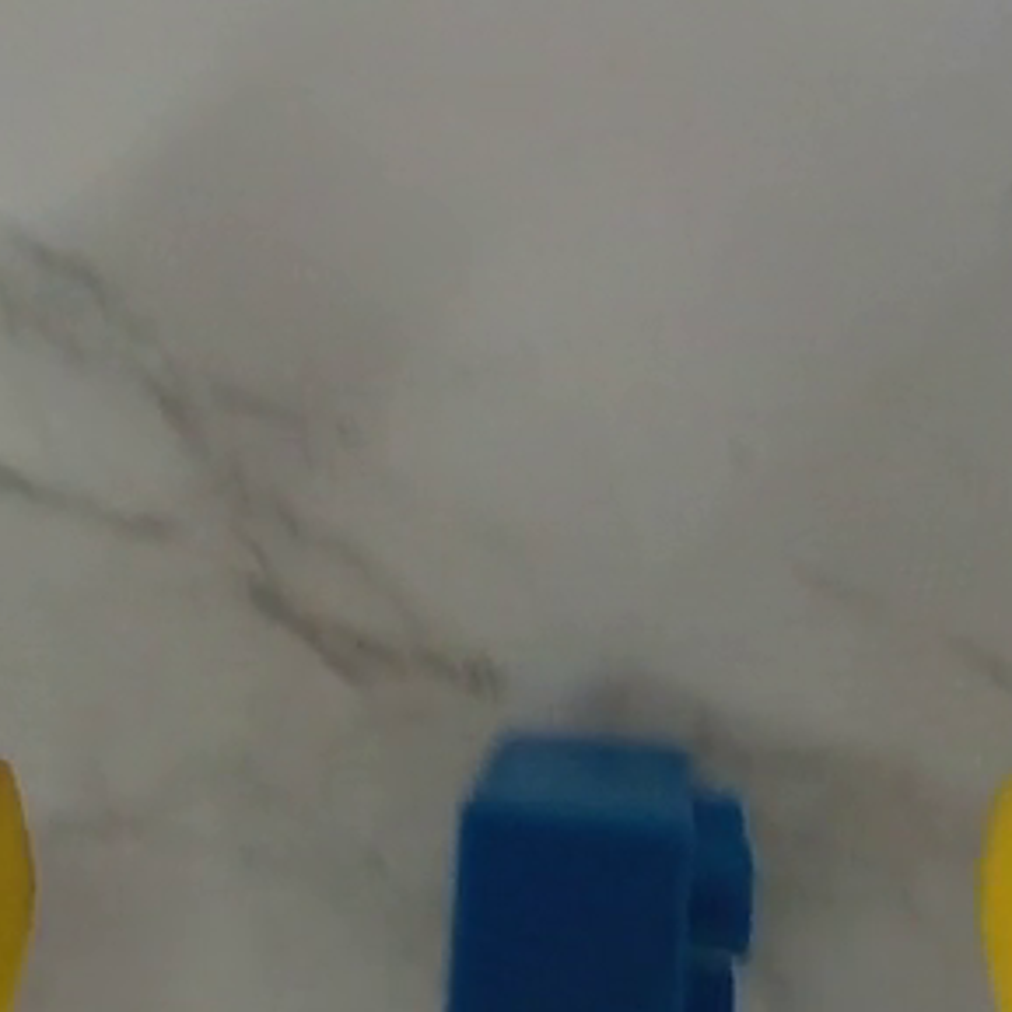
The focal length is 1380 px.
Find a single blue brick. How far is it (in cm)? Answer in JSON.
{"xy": [593, 929], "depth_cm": 11.0}
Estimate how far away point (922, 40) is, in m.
0.145
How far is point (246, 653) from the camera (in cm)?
14.8
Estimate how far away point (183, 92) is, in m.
0.155
